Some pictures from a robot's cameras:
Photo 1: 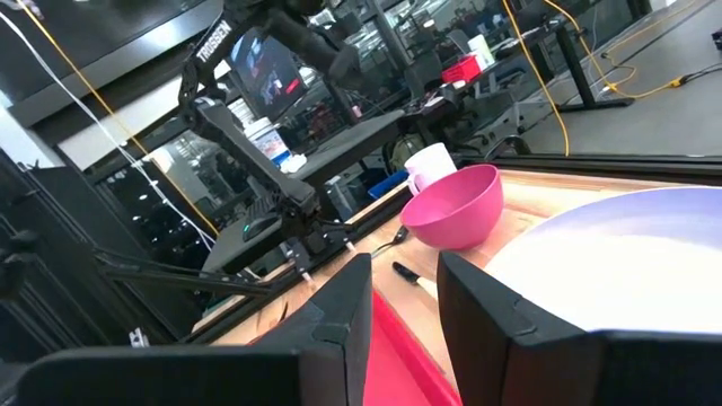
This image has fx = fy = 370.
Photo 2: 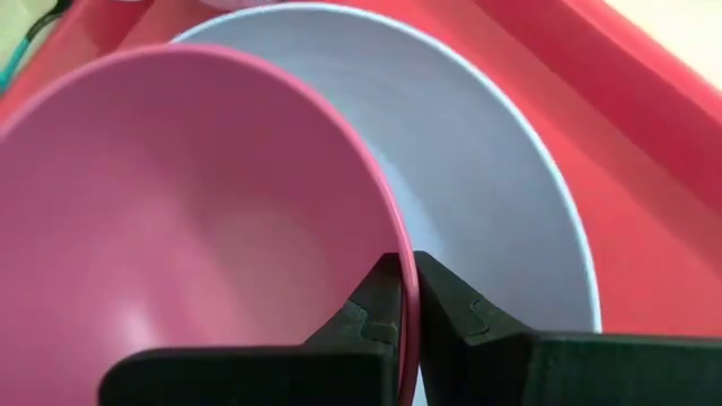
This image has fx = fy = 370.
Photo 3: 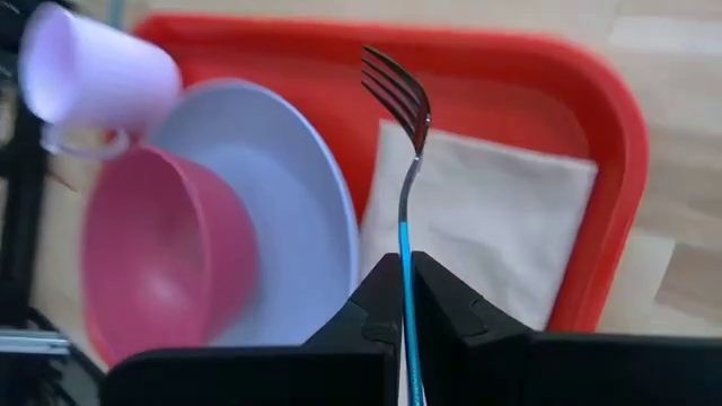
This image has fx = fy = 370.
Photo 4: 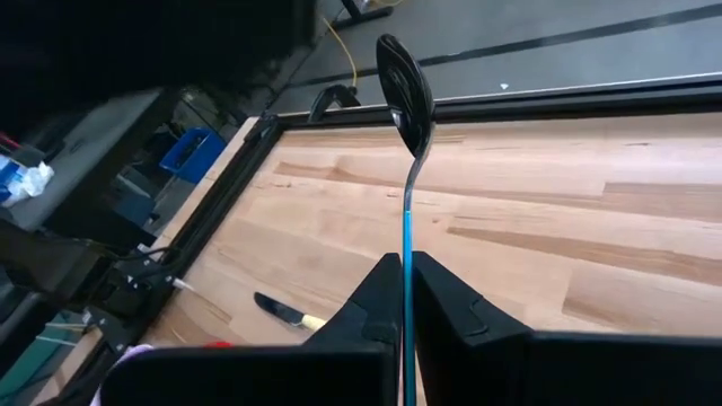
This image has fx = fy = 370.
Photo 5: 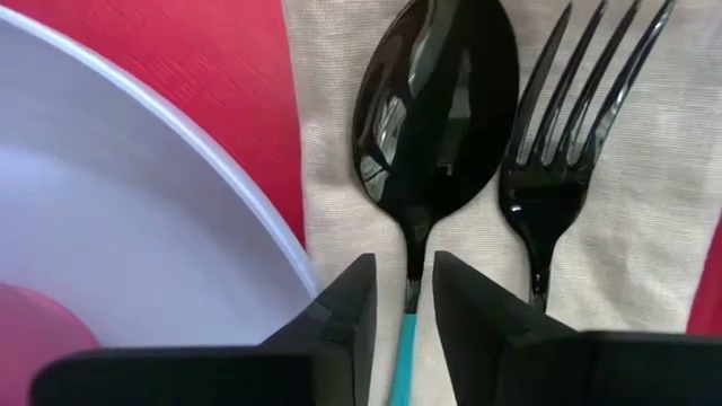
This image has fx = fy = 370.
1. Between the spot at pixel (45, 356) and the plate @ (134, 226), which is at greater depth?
spot at pixel (45, 356)
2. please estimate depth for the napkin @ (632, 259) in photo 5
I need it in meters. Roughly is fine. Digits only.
0.1
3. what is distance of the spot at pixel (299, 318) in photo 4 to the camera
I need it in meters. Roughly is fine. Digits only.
0.4
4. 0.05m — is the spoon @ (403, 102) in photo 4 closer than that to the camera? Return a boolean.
False
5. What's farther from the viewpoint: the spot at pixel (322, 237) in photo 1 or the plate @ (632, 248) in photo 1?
spot at pixel (322, 237) in photo 1
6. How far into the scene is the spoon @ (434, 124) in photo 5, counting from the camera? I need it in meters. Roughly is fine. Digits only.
0.1
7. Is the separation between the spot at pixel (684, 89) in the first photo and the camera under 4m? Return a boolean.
True
